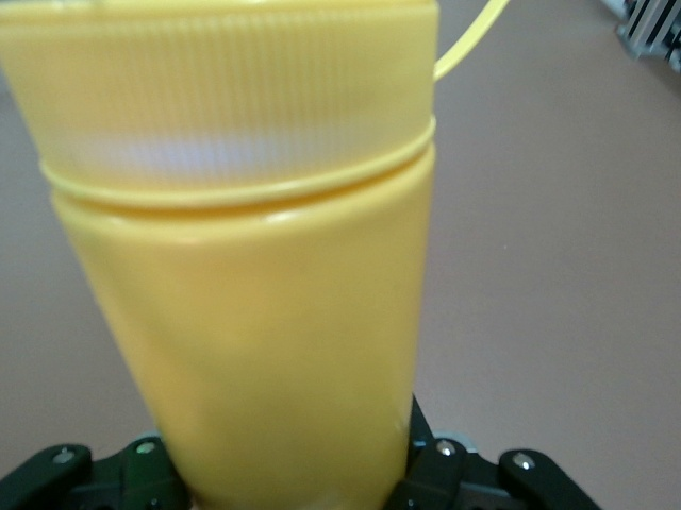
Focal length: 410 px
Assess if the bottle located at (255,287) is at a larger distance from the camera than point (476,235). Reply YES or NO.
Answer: NO
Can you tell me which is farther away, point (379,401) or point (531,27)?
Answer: point (531,27)
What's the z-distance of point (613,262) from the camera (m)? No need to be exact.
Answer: 0.35 m
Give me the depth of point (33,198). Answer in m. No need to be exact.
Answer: 0.42 m
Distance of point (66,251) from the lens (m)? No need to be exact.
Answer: 0.37 m
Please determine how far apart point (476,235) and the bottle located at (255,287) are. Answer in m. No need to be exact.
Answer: 0.33 m
